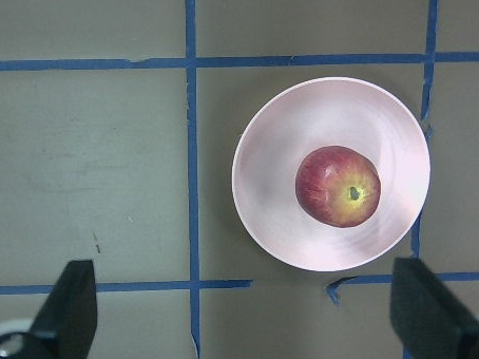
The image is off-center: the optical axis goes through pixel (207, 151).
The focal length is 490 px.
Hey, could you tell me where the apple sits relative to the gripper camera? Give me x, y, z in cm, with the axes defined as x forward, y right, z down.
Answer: (43.7, 11.6, 3.0)
